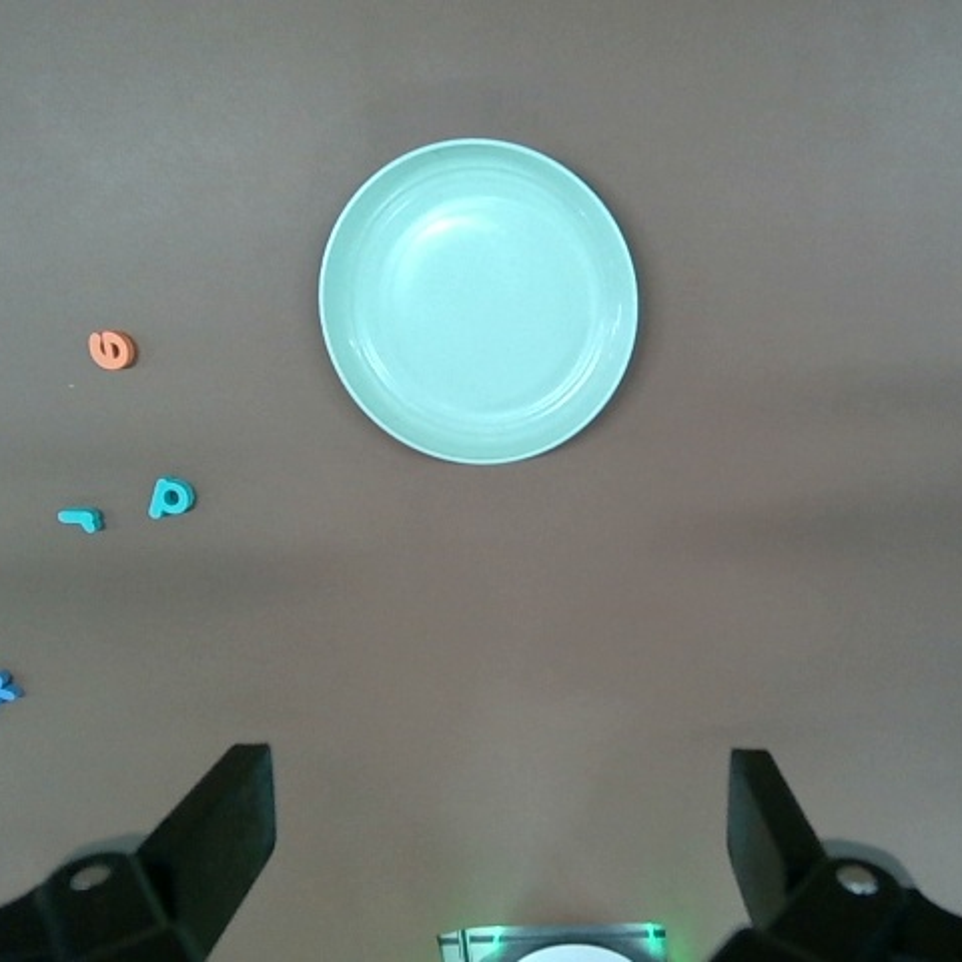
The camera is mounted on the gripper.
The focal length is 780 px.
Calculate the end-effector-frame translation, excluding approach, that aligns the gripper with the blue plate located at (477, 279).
Left 39 mm, up 151 mm.
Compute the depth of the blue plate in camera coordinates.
497 mm.
